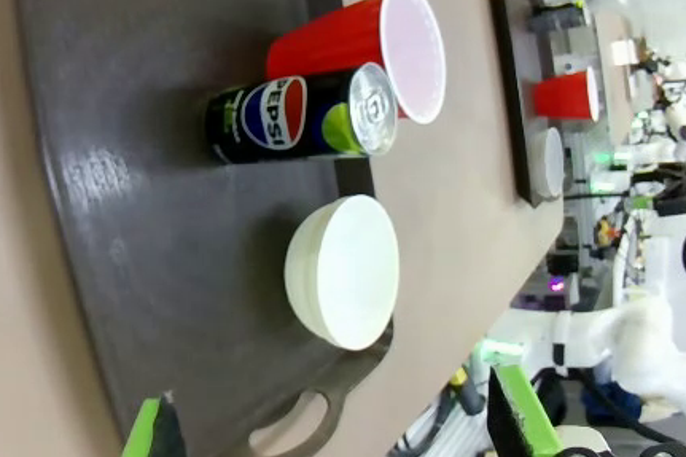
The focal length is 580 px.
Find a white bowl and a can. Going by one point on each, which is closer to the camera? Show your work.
White bowl: at (341, 271), depth ≈ 39.5 cm
Can: at (301, 115), depth ≈ 31.2 cm
Compare the depths: 31.2 < 39.5
Answer: can
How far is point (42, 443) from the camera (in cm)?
26.2
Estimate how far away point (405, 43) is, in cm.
38.9
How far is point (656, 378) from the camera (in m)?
0.86
